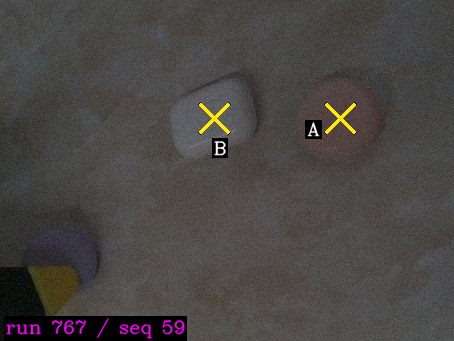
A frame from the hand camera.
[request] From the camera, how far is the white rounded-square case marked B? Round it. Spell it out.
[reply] Twenty-nine centimetres.
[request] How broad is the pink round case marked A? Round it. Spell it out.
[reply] Five centimetres.
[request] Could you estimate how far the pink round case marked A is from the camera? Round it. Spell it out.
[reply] Twenty-five centimetres.
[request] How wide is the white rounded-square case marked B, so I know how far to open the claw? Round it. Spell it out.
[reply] Six centimetres.
